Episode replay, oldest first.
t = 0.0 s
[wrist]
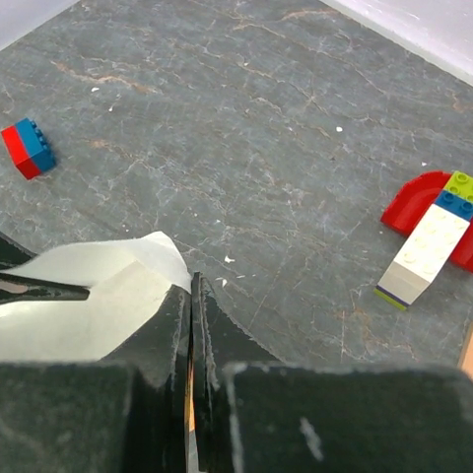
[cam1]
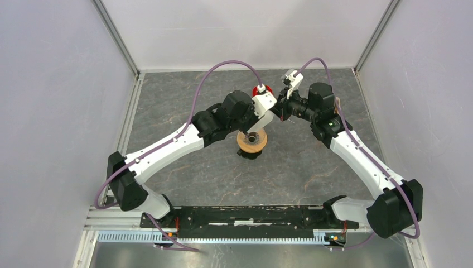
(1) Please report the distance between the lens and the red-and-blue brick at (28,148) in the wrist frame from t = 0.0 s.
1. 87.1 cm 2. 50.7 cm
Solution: 2.
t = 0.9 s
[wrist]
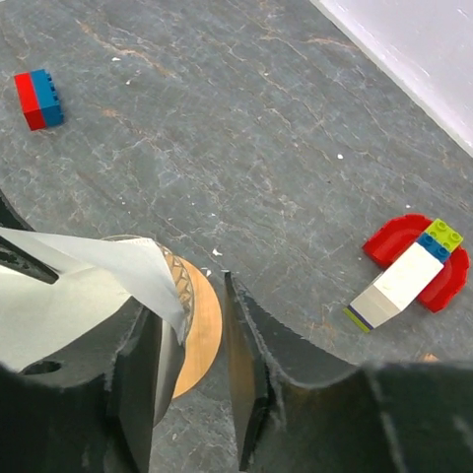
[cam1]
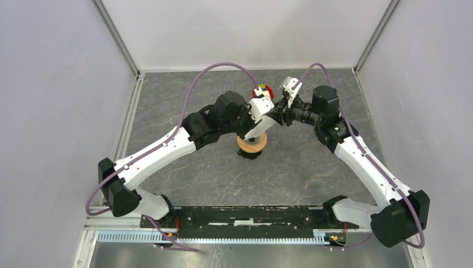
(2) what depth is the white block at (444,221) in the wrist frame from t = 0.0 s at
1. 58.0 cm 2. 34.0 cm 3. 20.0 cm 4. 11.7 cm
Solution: 2.
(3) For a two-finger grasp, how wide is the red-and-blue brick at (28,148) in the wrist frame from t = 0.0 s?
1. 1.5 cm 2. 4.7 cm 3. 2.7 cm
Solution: 2.
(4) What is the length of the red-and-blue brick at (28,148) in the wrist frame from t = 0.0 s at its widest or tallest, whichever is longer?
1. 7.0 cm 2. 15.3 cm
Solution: 1.
